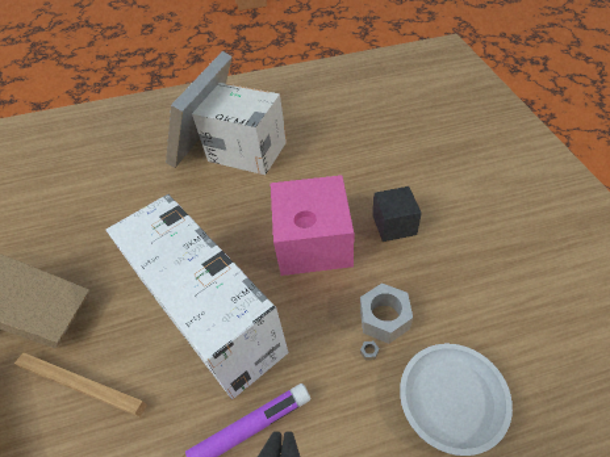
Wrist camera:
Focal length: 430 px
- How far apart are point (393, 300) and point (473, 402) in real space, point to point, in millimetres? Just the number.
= 95
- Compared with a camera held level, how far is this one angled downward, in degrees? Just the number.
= 51
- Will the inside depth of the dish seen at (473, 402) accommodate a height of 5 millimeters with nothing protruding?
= yes
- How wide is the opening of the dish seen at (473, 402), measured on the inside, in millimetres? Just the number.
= 70
